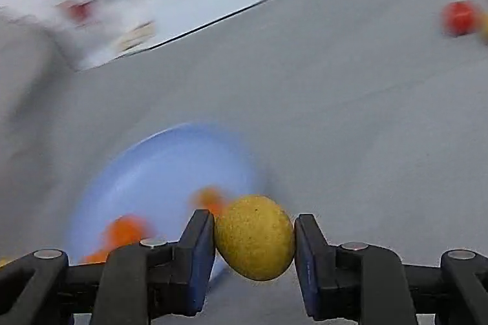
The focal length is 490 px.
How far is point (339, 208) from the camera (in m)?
0.348
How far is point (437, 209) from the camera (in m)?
0.305
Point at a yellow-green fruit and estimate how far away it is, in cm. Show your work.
Pixel: (254, 229)
Opposite edges: (226, 208), (286, 268)
Apparent size = sqrt((286 - 226)^2 + (268 - 208)^2) = 85 px
Actual size ≈ 2.4 cm
Depth = focal length * actual size / apparent size = 490 * 2.4 / 85 = 13.8 cm
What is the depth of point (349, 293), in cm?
9.2
